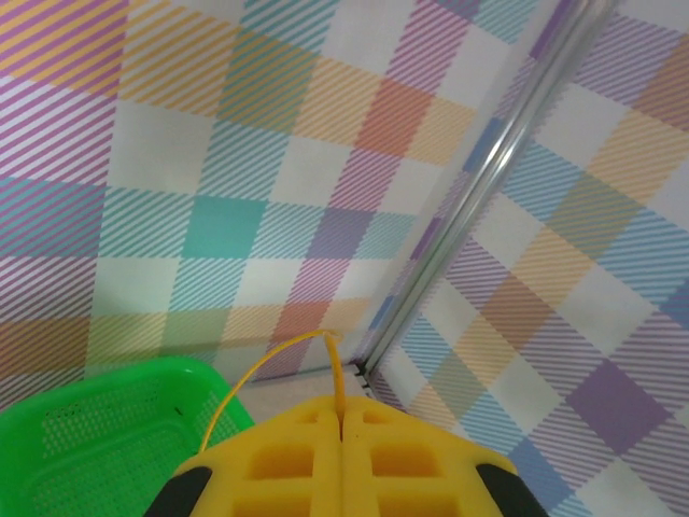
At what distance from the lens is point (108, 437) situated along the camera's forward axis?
0.538 metres

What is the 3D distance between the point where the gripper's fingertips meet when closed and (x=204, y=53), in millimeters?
375

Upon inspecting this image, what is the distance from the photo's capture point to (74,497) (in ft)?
1.574

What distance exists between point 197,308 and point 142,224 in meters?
0.157

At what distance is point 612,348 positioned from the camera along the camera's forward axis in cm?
53.7

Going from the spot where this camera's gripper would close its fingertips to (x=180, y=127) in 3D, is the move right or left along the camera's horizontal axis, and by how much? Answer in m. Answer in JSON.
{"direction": "left", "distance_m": 0.153}

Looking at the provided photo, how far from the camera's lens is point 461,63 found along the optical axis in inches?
20.37

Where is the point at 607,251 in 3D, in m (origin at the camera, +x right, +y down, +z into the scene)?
(0.348, -0.011, 0.541)

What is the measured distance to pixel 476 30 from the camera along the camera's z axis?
49.8 cm

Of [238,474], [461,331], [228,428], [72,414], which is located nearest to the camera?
[238,474]

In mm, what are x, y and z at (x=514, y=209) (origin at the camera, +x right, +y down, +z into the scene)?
(268, -77, 642)

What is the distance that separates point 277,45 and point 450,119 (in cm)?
27.1

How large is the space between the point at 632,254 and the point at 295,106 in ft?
1.458

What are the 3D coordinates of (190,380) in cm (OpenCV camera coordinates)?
(-20.2, 16.4, 57.2)

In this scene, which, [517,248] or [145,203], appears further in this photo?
[517,248]

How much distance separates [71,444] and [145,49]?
1.503 feet

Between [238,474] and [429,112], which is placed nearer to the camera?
[238,474]

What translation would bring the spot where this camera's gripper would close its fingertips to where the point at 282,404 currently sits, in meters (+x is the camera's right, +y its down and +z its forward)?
(-0.094, 0.206, 0.611)

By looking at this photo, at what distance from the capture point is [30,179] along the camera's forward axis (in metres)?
0.370

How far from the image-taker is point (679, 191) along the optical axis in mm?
479

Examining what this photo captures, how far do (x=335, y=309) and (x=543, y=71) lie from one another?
47.3 centimetres

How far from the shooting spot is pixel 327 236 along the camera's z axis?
0.601 meters

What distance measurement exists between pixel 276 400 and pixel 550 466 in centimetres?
42.6

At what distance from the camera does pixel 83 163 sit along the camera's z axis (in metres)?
0.382

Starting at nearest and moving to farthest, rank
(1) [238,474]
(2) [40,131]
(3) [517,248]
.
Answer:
(1) [238,474] < (2) [40,131] < (3) [517,248]

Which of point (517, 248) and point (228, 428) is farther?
point (517, 248)

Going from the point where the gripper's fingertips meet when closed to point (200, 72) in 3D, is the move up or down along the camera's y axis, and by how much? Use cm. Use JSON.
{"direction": "up", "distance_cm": 20.6}
